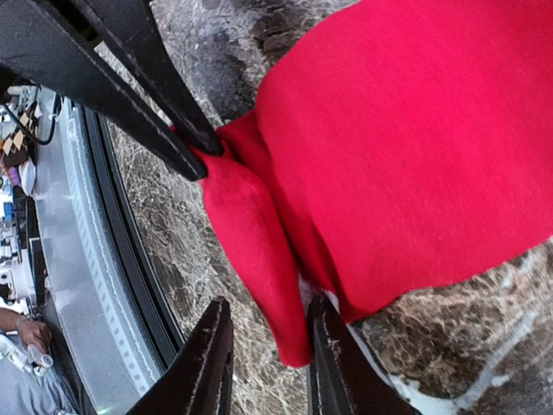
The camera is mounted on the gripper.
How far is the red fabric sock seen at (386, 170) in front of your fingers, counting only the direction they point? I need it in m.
Projected onto the approach axis, the distance from the fingertips to the red fabric sock seen at (386, 170) comes to 0.01 meters.
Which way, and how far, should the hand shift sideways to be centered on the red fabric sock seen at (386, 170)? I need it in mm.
Laterally, the red fabric sock seen at (386, 170) lies away from the gripper tips by 27 millimeters right.
